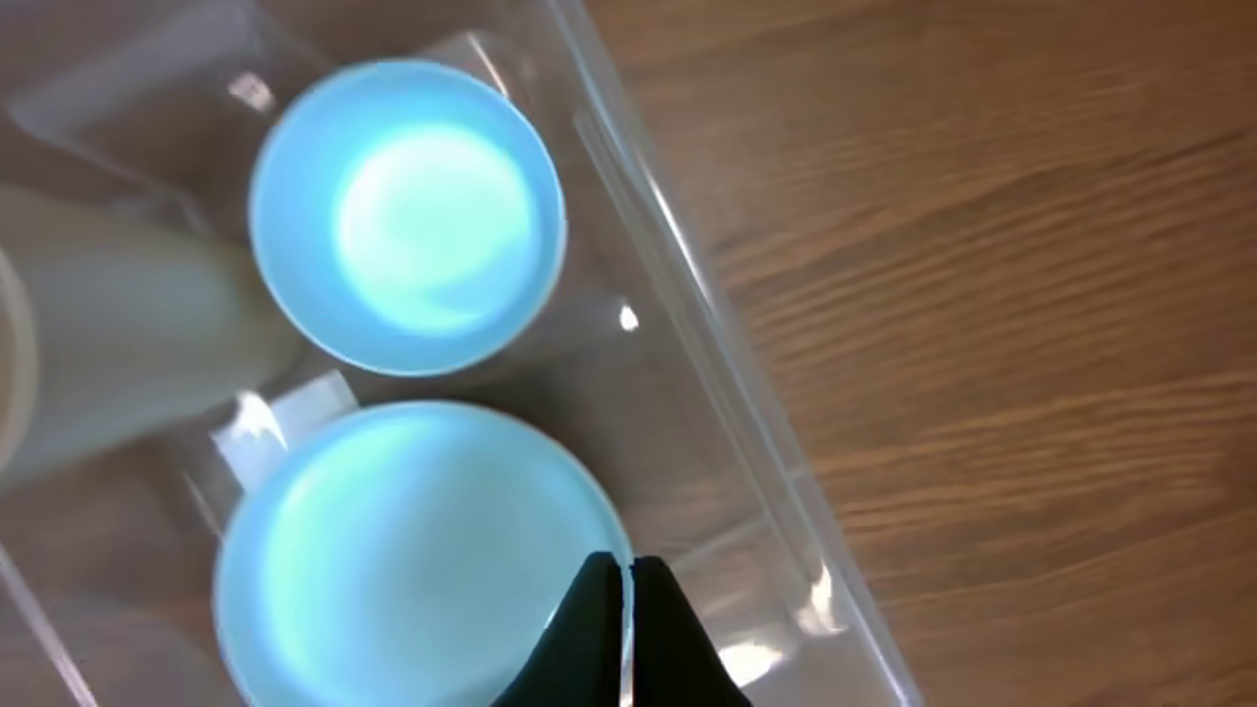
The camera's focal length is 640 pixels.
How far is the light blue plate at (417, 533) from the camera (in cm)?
29.1
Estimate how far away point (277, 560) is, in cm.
29.9
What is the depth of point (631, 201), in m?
0.319
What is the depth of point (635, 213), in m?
0.320
